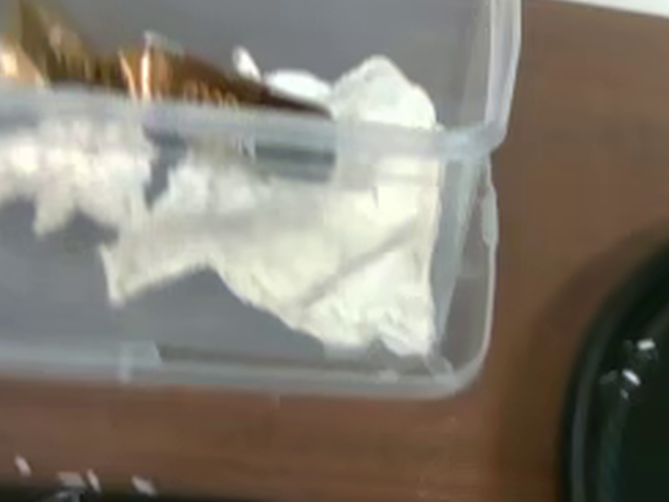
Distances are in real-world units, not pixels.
The segment joining pixel column 138, row 453 and pixel column 97, row 144 has a length of 10 cm.
The range from the camera to pixel column 26, row 163 is 26 cm.
The distance between the camera and pixel column 253, row 220 comes out to 27 cm.
From where the picture was taken, pixel column 640, row 486 is about 27 cm away.
The camera sees pixel column 138, row 453 at a depth of 29 cm.
The distance from the camera to pixel column 212, row 355 is 31 cm.
Pixel column 212, row 355 and pixel column 253, row 220 are 6 cm apart.
